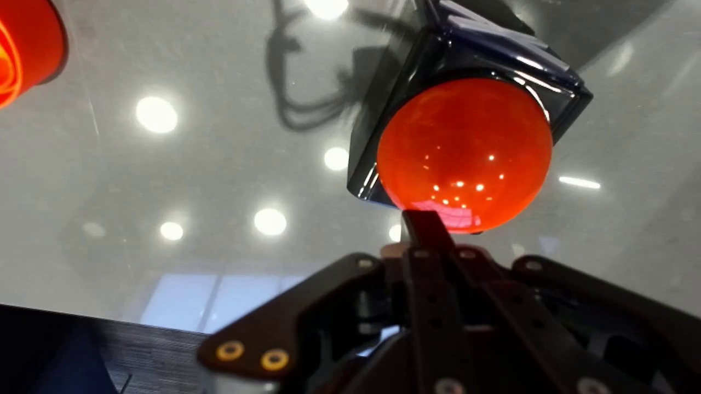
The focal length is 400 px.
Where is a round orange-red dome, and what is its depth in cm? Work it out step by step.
Location: (466, 148)
Edges: (393, 117), (541, 185)
Size in the image = sqrt((541 - 393)**2 + (185 - 117)**2) = 163 px
True size ~ 7.8 cm
Depth = focal length * true size / size in the image = 400 * 7.8 / 163 = 19.1 cm
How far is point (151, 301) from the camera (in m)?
0.46
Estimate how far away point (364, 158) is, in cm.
22.7
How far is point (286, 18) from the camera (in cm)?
25.8
